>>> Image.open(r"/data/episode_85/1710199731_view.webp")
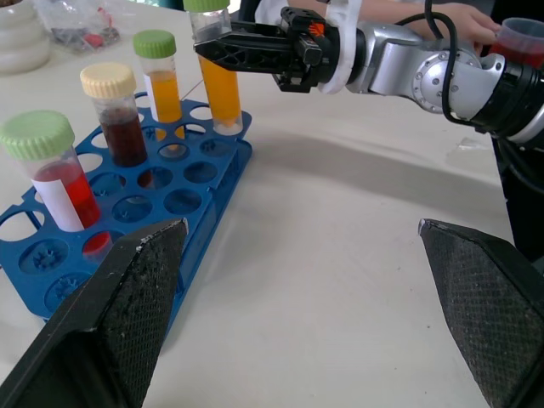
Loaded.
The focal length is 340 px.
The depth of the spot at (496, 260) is 0.068 m.
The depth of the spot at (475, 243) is 0.074 m.
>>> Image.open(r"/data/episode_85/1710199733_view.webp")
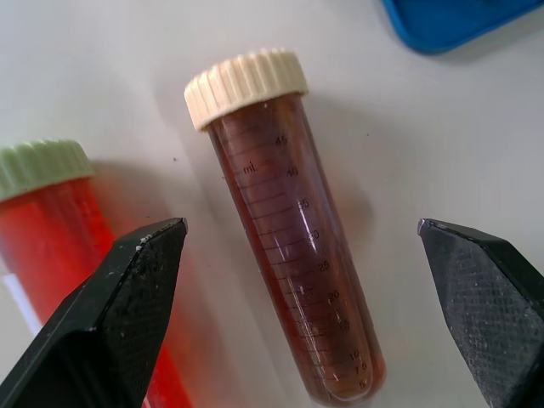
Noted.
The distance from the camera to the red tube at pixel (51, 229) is 0.091 m.
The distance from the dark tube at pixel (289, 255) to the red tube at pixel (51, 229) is 0.066 m.
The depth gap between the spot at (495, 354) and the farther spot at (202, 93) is 0.024 m.
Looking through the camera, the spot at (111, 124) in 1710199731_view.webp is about 0.247 m away.
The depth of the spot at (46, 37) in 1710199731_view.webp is 0.469 m.
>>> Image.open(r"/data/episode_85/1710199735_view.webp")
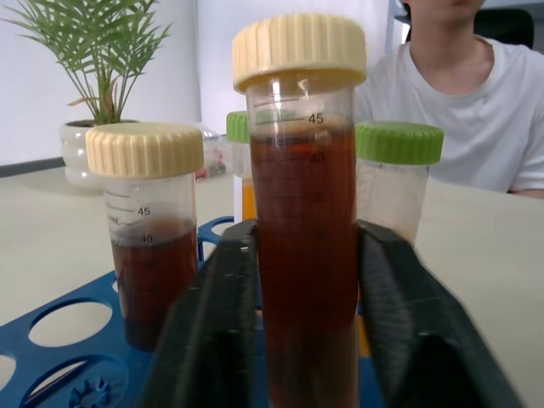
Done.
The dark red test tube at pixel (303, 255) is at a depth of 0.088 m.
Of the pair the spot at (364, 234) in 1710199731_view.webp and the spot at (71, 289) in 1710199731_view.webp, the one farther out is the spot at (364, 234) in 1710199731_view.webp.
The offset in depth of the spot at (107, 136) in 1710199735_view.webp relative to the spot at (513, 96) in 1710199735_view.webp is -0.501 m.
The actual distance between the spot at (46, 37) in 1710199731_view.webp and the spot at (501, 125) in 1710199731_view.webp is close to 0.568 m.
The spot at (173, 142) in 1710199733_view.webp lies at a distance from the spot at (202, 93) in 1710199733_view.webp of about 0.028 m.
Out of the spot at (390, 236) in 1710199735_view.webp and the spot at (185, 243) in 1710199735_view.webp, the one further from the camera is the spot at (185, 243) in 1710199735_view.webp.
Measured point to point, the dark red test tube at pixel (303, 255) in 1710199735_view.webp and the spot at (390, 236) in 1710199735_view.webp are 0.023 m apart.
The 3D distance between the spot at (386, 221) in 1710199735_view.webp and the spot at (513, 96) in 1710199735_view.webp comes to 0.643 m.
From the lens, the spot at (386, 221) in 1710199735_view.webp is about 0.132 m away.
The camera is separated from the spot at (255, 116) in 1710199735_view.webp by 0.091 m.
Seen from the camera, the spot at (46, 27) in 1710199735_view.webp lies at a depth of 0.339 m.
